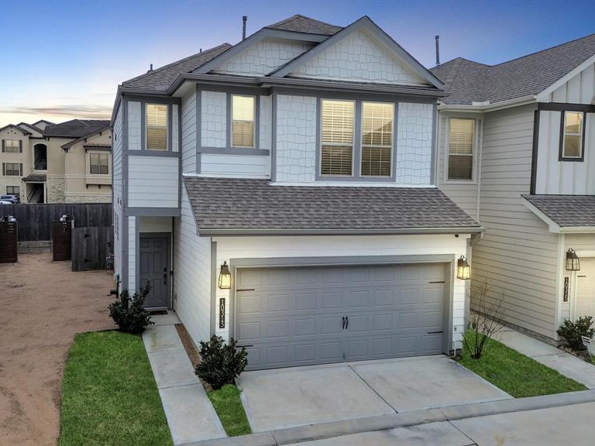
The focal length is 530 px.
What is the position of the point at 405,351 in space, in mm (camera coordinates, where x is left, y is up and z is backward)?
(-2311, -2762, -11503)

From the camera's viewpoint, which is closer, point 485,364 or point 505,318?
point 485,364

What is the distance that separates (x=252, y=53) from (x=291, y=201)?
3.58m

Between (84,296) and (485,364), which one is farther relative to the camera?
(84,296)

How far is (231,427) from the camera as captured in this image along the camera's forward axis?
8075 millimetres

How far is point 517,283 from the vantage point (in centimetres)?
1388

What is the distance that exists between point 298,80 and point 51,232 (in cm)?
2025

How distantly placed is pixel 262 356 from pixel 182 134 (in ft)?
19.9

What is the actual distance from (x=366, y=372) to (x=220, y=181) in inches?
197

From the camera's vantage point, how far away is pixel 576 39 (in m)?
15.6

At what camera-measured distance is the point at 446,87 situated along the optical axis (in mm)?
16173

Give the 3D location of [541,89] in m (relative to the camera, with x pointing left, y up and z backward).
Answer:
(-6.07, 3.32, -13.42)

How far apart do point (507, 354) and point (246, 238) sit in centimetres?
636

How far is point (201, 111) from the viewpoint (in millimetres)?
11530

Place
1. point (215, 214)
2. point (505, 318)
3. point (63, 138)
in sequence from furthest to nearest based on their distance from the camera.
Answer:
point (63, 138) → point (505, 318) → point (215, 214)

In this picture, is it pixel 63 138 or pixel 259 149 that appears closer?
pixel 259 149

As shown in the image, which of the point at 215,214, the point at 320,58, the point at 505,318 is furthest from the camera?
the point at 505,318

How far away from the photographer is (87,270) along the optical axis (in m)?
21.1

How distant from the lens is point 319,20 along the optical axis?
14.3m

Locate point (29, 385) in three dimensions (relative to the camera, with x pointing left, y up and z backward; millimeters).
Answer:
(4752, -2881, -9397)

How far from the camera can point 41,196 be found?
5042cm

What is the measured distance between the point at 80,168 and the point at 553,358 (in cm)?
3706

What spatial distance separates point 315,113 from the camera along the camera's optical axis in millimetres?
12058
